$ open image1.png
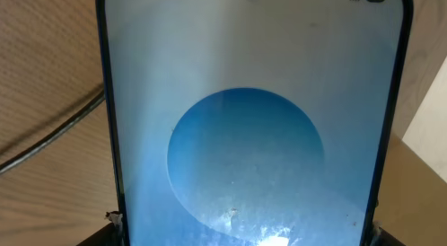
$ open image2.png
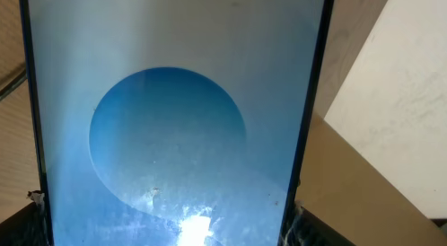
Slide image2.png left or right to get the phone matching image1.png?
right
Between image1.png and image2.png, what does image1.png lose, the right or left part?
right
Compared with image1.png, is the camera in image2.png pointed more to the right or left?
right
